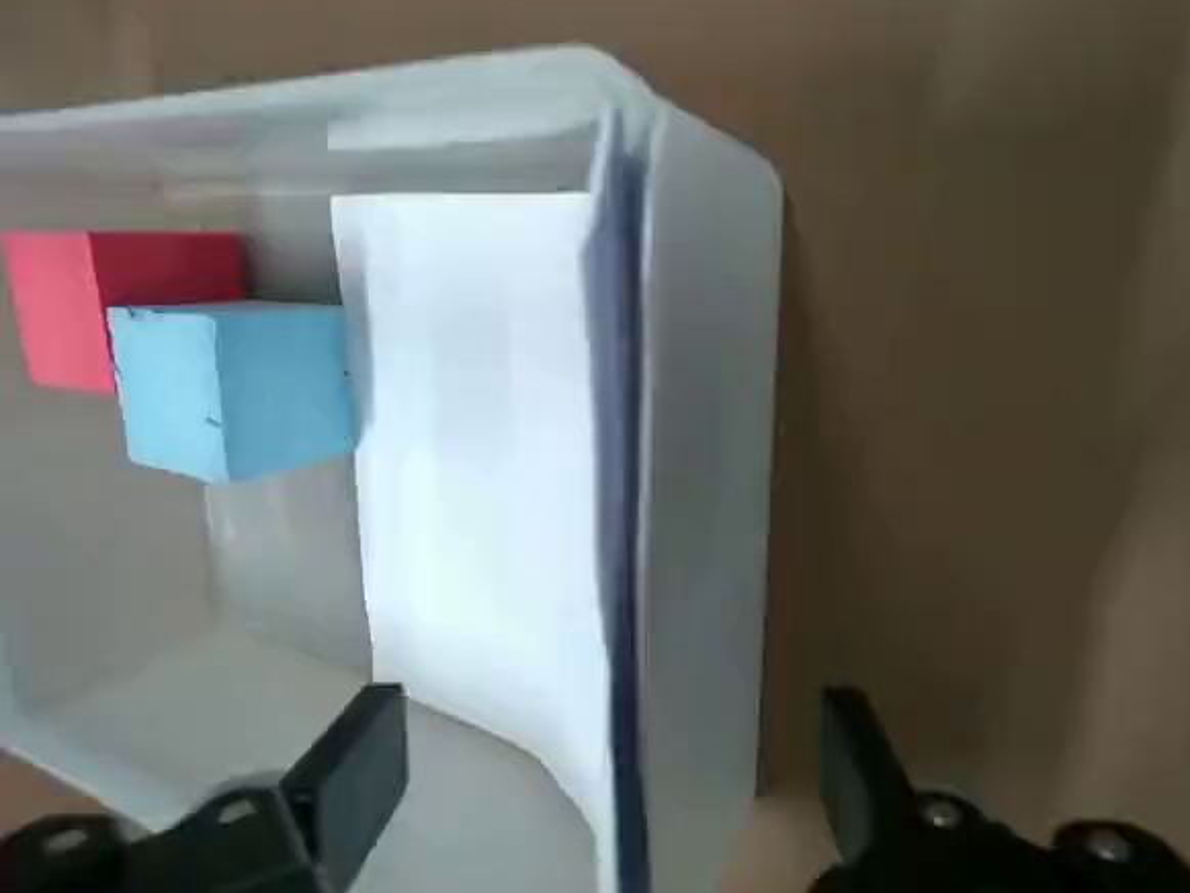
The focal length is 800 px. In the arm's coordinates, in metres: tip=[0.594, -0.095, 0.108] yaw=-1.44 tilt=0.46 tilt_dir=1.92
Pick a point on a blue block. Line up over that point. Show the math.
Blue block: pixel (232, 390)
Going straight down, the gripper lands at: (624, 697)
Offset right in the image ≈ -0.187 m
Offset up in the image ≈ 0.044 m
Image right, in the arm's axes = (cos(yaw), sin(yaw)) = (cos(-1.44), sin(-1.44)) = (0.130, -0.991)
Image up, in the arm's axes = (-sin(yaw), cos(yaw)) = (0.991, 0.130)
Move = offset right · image right + offset up · image up = -0.187 · (0.130, -0.991) + 0.044 · (0.991, 0.130) = (0.019, 0.191) m
New position = tip + move = (0.594, -0.095) + (0.019, 0.191) = (0.613, 0.096) m
Distance to move = √(0.019² + 0.191²) = 0.192 m
Lined up to begin with (within 0.02 m)? 0.192 ≥ 0.02, so no
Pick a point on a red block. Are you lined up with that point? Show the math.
Red block: pixel (91, 300)
Going straight down, the gripper lands at: (624, 697)
Offset right in the image ≈ -0.252 m
Offset up in the image ≈ 0.075 m
Image right, in the arm's axes = (cos(yaw), sin(yaw)) = (cos(-1.44), sin(-1.44)) = (0.130, -0.991)
Image up, in the arm's axes = (-sin(yaw), cos(yaw)) = (0.991, 0.130)
Move = offset right · image right + offset up · image up = -0.252 · (0.130, -0.991) + 0.075 · (0.991, 0.130) = (0.042, 0.259) m
New position = tip + move = (0.594, -0.095) + (0.042, 0.259) = (0.636, 0.164) m
Distance to move = √(0.042² + 0.259²) = 0.262 m
Lined up (within 0.02 m)? 0.262 ≥ 0.02, so no
